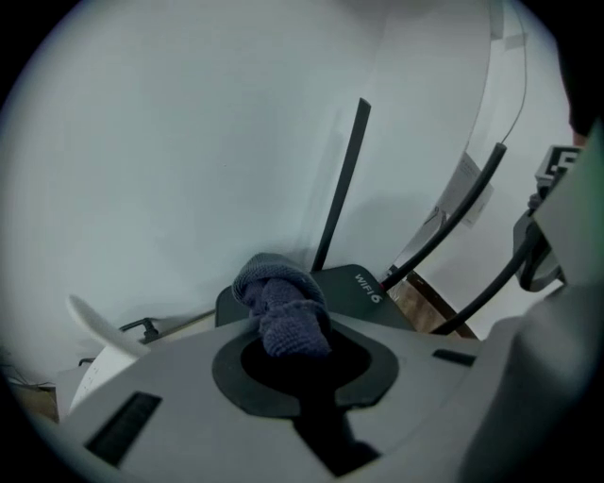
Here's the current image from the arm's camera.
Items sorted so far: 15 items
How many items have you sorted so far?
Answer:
I have sorted 15 items so far.
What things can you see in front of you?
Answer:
A black router with antennas, a bluish-grey knitted item, a white wall
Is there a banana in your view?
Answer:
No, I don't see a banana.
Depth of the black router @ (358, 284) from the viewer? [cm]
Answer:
15.4 cm
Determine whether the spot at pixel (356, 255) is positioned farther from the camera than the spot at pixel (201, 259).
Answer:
yep
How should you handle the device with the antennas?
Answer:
Hold it by its body, not its antennas.
